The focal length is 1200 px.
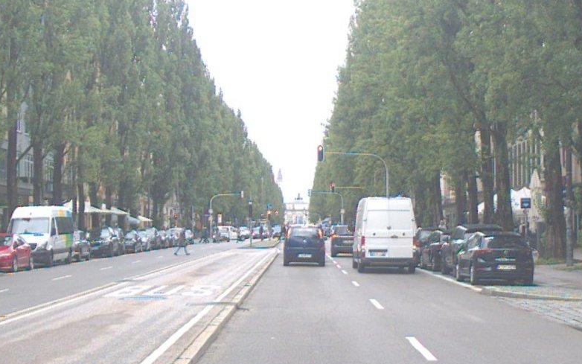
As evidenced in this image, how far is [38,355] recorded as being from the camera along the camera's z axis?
1351 centimetres

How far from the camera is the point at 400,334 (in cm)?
1715

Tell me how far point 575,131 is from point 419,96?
33858 mm

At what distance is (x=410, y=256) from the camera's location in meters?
41.0

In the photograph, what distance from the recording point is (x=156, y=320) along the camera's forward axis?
18.2 meters

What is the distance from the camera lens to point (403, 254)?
134 feet

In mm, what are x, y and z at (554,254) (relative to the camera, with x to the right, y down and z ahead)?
(10430, 2720, 47313)

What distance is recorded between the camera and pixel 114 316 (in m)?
18.9

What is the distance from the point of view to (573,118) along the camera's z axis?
37902 mm

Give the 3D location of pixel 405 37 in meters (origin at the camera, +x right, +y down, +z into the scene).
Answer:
(6.21, -7.47, 65.41)

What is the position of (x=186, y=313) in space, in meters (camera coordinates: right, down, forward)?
(-1.73, 2.08, 20.03)

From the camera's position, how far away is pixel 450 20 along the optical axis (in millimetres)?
57944

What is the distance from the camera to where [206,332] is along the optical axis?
1627cm
